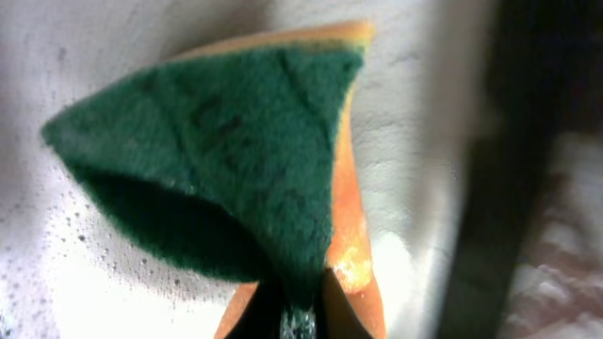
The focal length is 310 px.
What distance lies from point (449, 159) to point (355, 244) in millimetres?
50

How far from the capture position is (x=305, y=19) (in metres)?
0.097

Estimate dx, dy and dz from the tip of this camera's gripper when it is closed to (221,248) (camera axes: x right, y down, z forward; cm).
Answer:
(-2.7, -0.8, 0.8)

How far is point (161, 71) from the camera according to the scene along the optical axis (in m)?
0.091

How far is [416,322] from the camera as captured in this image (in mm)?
143

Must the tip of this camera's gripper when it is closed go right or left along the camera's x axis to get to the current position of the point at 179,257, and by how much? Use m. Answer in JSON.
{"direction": "left", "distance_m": 0.043}

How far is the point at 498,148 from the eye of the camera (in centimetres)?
12.3

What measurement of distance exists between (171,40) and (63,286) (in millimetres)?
96

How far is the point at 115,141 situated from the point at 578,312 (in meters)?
0.234

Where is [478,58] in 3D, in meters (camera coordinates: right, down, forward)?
(0.063, -0.041, 0.110)

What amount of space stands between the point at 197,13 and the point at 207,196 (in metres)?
0.056

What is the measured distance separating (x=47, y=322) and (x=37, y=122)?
0.075 metres

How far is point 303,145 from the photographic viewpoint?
0.323 feet

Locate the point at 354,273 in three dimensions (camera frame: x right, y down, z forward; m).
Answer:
(0.019, 0.040, 0.117)

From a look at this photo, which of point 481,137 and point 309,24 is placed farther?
point 481,137

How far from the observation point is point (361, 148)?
0.113 m

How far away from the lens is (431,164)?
0.120 metres

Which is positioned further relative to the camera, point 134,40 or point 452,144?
point 452,144

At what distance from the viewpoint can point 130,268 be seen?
0.112m

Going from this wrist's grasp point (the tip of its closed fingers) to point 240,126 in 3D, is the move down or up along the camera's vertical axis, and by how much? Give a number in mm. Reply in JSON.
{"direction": "up", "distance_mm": 47}

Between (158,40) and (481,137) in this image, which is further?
(481,137)

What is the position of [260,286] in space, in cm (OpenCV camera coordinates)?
(-1.1, 2.9, 7.5)

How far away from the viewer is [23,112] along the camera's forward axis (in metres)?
0.092

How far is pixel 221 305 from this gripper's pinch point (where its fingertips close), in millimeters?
47

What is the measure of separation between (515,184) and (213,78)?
5.07 inches
